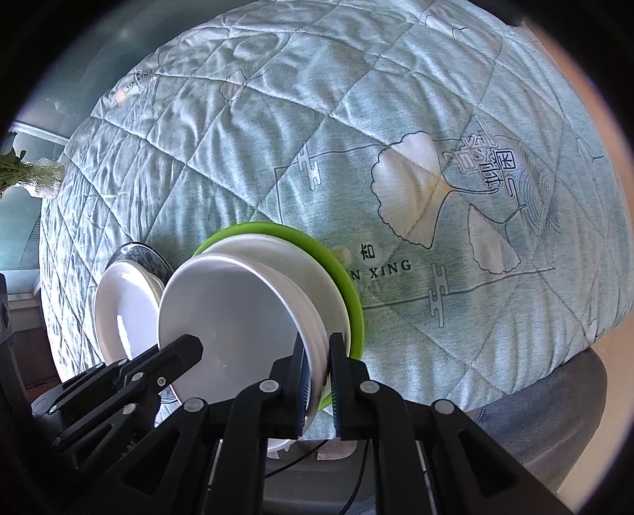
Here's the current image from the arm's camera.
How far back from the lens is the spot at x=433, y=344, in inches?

6.5 in

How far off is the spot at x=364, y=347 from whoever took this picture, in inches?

6.8 in

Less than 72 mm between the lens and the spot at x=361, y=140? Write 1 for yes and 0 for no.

0

